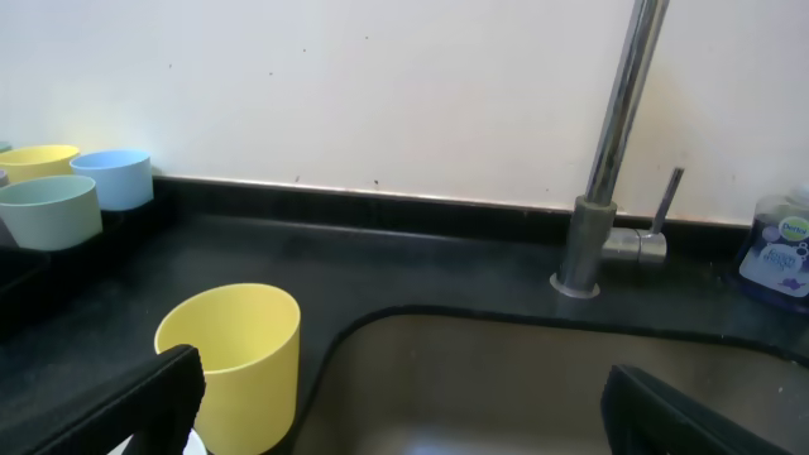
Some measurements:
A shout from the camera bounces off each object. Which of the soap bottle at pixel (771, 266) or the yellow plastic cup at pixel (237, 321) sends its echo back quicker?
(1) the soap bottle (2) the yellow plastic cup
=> 2
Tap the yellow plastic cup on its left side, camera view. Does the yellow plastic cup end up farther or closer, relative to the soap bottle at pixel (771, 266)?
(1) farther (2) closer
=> 2
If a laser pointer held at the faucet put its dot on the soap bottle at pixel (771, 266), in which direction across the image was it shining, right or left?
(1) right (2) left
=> 1
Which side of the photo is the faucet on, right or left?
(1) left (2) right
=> 2
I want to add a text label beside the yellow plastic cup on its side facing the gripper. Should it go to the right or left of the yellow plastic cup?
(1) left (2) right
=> 2
